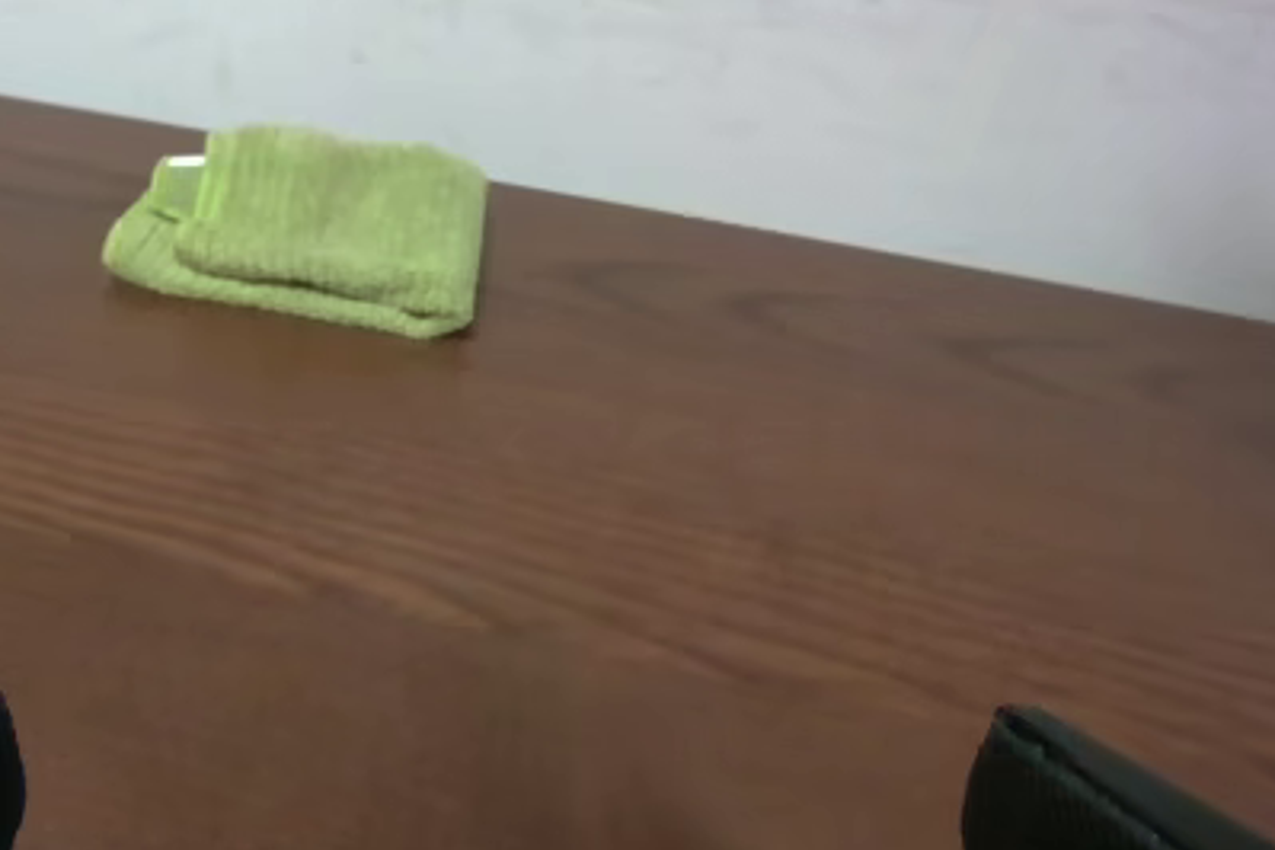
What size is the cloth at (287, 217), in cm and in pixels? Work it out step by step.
Real size ~ 15.9 cm
Endpoints: (147, 192), (477, 252)
Size in the image = sqrt((477 - 147)**2 + (252 - 192)**2) = 335 px
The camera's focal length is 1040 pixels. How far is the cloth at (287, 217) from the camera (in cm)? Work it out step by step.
Distance = focal length * real size / size in the image = 1040 * 15.9 / 335 = 49.4 cm
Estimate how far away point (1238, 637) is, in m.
0.363
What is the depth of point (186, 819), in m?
0.261
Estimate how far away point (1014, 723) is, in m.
0.090
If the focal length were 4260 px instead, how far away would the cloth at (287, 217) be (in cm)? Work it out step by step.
Distance = focal length * real size / size in the image = 4260 * 15.9 / 335 = 202.2 cm
